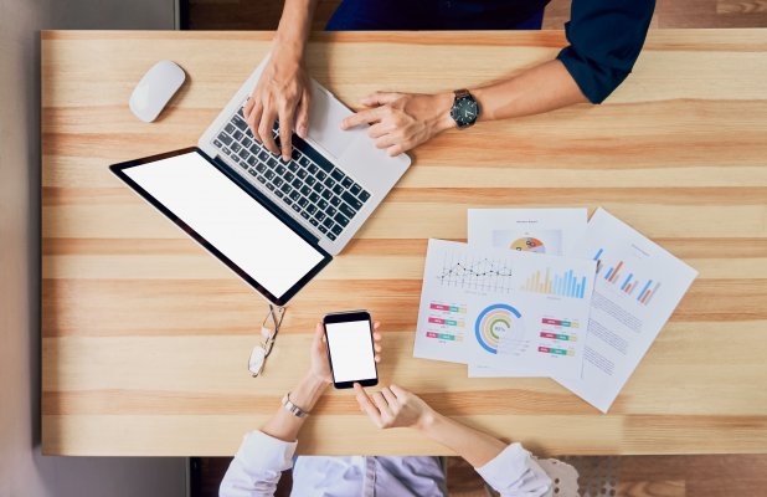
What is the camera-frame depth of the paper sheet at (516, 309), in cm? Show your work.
Edge pixels: (419, 298), (588, 321)
Actual size across the view: about 29.5 cm
Size in the image = sqrt((588 - 419)^2 + (321 - 298)^2) = 171 px
Focal length: about 570 px
Depth = focal length * actual size / size in the image = 570 * 29.5 / 171 = 98.3 cm
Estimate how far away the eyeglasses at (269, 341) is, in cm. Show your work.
Edge pixels: (279, 306), (252, 377)
Actual size across the view: about 13.0 cm
Size in the image = sqrt((279 - 252)^2 + (377 - 306)^2) = 76 px
Depth = focal length * actual size / size in the image = 570 * 13.0 / 76 = 97.5 cm
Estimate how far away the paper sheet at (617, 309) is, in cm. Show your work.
Edge pixels: (649, 239), (556, 380)
Actual size across the view: about 29.2 cm
Size in the image = sqrt((649 - 556)^2 + (380 - 239)^2) = 169 px
Depth = focal length * actual size / size in the image = 570 * 29.2 / 169 = 98.5 cm
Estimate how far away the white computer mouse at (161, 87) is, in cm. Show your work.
Edge pixels: (176, 63), (135, 116)
Actual size across the view: about 11.3 cm
Size in the image = sqrt((176 - 135)^2 + (116 - 63)^2) = 67 px
Depth = focal length * actual size / size in the image = 570 * 11.3 / 67 = 96.1 cm
